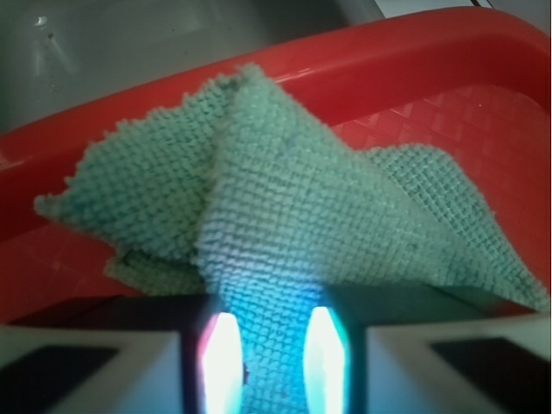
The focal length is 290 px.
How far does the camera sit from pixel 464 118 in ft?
0.257

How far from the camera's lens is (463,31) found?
0.068m

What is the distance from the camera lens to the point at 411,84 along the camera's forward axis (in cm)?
7.5

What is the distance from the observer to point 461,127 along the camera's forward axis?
0.078m

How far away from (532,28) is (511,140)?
35 millimetres

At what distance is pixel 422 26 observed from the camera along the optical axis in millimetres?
67

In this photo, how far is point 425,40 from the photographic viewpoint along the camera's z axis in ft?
0.220

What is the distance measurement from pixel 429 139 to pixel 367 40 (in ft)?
0.104

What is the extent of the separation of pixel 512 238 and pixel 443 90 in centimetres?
4.6

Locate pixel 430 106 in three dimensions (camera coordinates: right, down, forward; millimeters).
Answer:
(48, -30, 78)

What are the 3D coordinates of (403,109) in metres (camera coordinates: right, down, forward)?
(0.039, -0.028, 0.078)

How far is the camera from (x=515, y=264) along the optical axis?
7.2cm

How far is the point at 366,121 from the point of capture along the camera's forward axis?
76 mm

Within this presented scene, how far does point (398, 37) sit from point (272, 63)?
0.032 meters

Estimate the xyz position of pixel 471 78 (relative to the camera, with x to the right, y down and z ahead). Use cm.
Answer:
(6.2, -4.0, 7.9)

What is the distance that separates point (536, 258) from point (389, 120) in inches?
2.28

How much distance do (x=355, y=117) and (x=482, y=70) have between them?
43 millimetres

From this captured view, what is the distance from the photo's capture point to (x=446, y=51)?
7.0 centimetres
